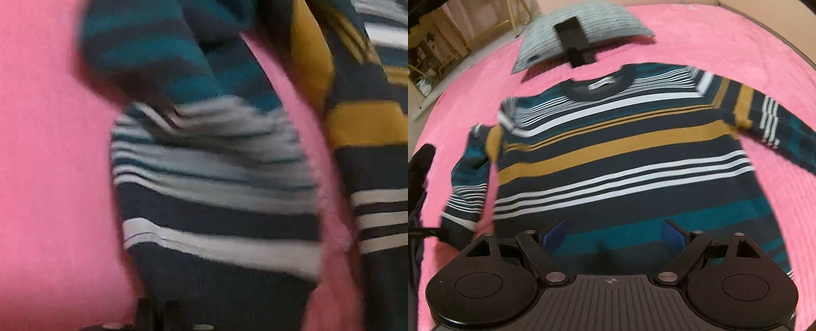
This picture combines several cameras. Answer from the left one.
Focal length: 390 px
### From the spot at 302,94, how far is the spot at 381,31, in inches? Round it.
4

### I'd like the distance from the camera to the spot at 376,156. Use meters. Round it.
0.23

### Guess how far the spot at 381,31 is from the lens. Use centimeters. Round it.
28

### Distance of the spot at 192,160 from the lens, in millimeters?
182

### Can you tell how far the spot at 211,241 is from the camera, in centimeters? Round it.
17

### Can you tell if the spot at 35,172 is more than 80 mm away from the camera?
yes

